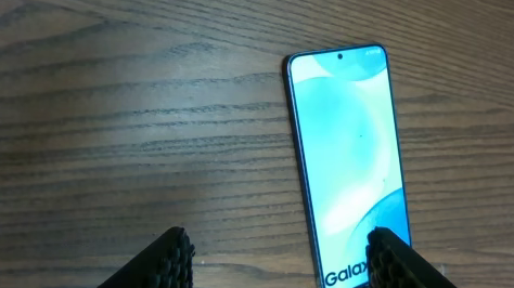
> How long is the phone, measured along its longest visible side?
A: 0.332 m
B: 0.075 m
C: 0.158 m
C: 0.158 m
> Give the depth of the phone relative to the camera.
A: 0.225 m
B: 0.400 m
A: 0.225 m
